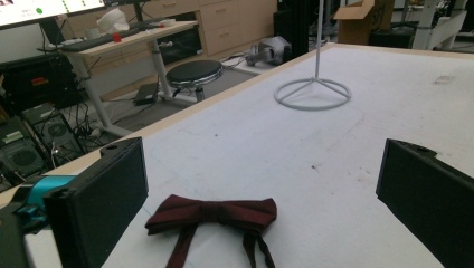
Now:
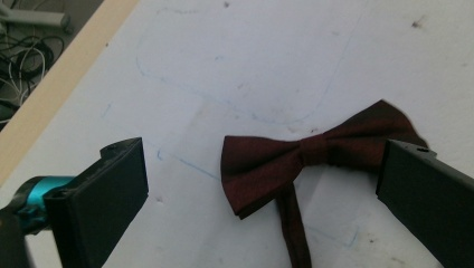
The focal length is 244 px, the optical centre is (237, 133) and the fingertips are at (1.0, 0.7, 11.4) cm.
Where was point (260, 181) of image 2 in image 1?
[171, 215]
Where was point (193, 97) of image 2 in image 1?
[169, 173]
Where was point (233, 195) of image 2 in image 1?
[151, 219]
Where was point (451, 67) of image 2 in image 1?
[324, 193]
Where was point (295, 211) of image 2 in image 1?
[185, 247]
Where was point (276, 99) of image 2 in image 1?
[213, 186]
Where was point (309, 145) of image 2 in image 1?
[208, 204]
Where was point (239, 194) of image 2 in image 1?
[155, 219]
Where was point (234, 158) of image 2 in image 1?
[167, 204]
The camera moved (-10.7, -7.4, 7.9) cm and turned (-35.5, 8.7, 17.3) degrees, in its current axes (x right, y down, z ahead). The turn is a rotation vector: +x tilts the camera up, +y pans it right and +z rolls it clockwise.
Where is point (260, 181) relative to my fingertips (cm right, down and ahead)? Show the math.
In image 1: (171, 215)
Lens distortion: small
With the camera's turn undone = (171, 215) rotated by (35.5, -8.7, -17.3) degrees = (137, 84)
Shift in x = 137 − 260 = -123 px
Pixels from centre = 137 − 237 = -100 px
Depth = (focal length × move right − pixels from centre × move ahead) ÷ shift = (244 × (-10.7) − (-100) × 7.9) ÷ (-123) = (-2610.8 − (-790)) ÷ (-123) = -1820.8 ÷ (-123) = 14.8 cm
Right of the camera = (x − centre x) × depth ÷ focal length = (260 − 237) × 14.8 ÷ 244 = 1.4 cm
Down from the camera = (y − centre y) × depth ÷ focal length = (181 − 133) × 14.8 ÷ 244 = 2.9 cm
Offset = (right, down, depth) − fingertips = (1.4, 2.9, 14.8) − (1.0, 0.7, 11.4) = (0.4, 2.2, 3.4) cm
Would closing now pinch that exact spot? no
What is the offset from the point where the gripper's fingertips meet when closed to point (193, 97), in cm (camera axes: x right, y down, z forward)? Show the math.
In image 1: (169, 173)
Lens distortion: small
With the camera's turn undone = (169, 173) rotated by (35.5, -8.7, -17.3) degrees = (112, 42)
Shift in x = 112 − 193 = -81 px
Pixels from centre = 112 − 237 = -125 px
Depth = (focal length × move right − pixels from centre × move ahead) ÷ shift = (244 × (-10.7) − (-125) × 7.9) ÷ (-81) = (-2610.8 − (-987.5)) ÷ (-81) = -1623.3 ÷ (-81) = 20.0 cm
Right of the camera = (x − centre x) × depth ÷ focal length = (193 − 237) × 20.0 ÷ 244 = -3.6 cm
Down from the camera = (y − centre y) × depth ÷ focal length = (97 − 133) × 20.0 ÷ 244 = -3.0 cm
Offset = (right, down, depth) − fingertips = (-3.6, -3.0, 20.0) − (1.0, 0.7, 11.4) = (-4.6, -3.7, 8.6) cm
Would closing now pinch that exact spot? no
